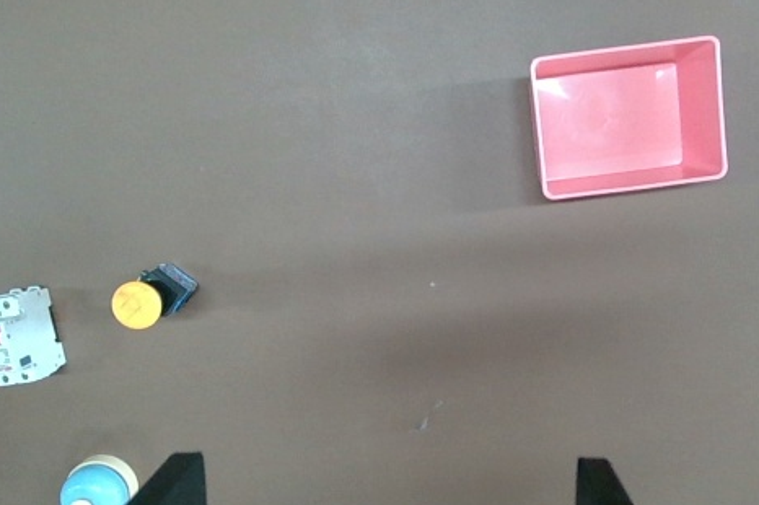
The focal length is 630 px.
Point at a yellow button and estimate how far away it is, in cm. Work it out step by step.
Position in the image: (136, 298)
Endpoints: (126, 283), (148, 327)
Size in the image = √((148 - 126)² + (327 - 283)²) = 49 px
Actual size ≈ 3.8 cm
Depth = focal length · actual size / size in the image = 630 · 3.8 / 49 = 48.9 cm
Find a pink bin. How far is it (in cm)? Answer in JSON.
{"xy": [627, 118], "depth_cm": 54.8}
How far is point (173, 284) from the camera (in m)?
0.543
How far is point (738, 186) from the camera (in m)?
0.557
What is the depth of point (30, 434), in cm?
59.5
